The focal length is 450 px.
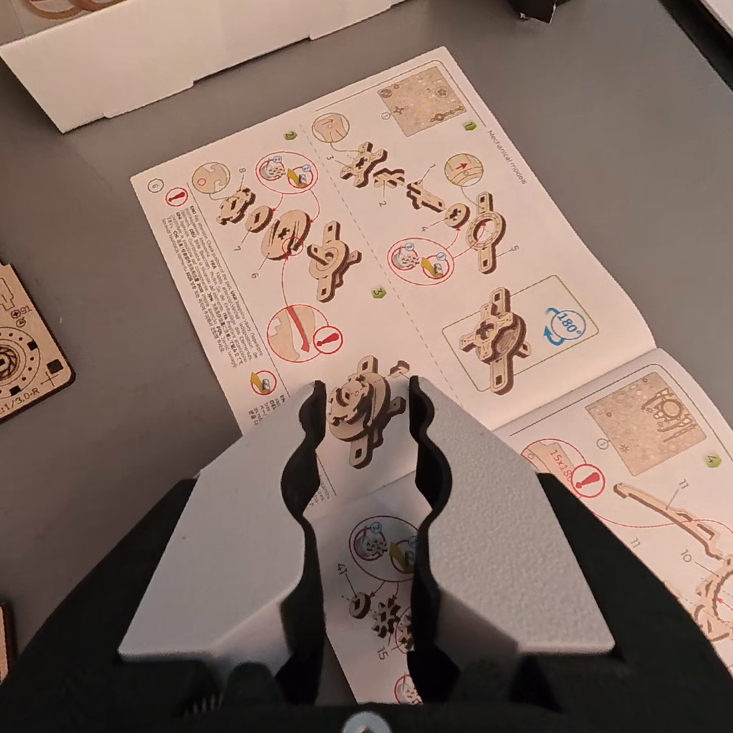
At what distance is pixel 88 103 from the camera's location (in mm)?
195

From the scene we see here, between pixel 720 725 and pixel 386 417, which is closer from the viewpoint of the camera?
pixel 720 725

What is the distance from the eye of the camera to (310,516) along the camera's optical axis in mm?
140

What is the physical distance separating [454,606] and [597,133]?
195 mm

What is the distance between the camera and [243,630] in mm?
61

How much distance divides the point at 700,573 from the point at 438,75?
20.9 cm

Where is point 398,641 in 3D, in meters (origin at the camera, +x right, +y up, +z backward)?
(0.010, -0.083, -0.125)

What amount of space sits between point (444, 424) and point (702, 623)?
103 millimetres

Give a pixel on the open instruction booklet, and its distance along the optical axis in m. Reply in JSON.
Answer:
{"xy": [476, 249], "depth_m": 0.174}

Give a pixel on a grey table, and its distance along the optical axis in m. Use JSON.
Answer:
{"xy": [96, 324], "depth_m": 0.169}

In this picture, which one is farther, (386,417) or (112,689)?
(386,417)

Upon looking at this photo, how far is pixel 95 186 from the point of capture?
0.627 ft

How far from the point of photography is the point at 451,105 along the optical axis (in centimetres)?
19.9

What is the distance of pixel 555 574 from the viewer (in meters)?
0.069

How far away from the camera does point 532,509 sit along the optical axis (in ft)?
0.271

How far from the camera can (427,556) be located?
0.240ft

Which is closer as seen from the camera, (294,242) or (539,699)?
(539,699)

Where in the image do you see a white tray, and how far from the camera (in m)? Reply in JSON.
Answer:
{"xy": [213, 44], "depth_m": 0.198}

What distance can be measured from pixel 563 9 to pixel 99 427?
253 mm

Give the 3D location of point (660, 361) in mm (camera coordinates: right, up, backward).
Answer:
(101, 1, -155)
